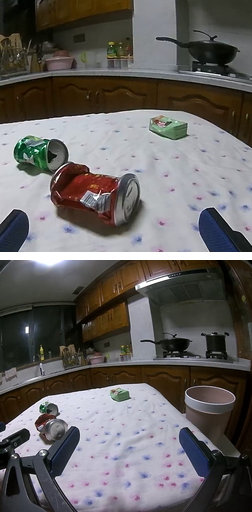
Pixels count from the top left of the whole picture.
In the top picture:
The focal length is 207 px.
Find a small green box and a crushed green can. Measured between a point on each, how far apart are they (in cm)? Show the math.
Small green box: pixel (168, 127), depth ≈ 46.0 cm
Crushed green can: pixel (40, 153), depth ≈ 30.5 cm
Gap in the image plane ≈ 24.5 cm
Depth gap = 46.0 − 30.5 = 15.5 cm
Distance = √(gap in the image plane² + depth gap²) = √(24.5² + 15.5²) = 29.0 cm
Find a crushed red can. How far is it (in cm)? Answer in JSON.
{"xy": [96, 197], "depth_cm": 20.5}
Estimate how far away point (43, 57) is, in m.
1.853
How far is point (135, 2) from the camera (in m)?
1.219
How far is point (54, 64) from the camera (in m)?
1.925
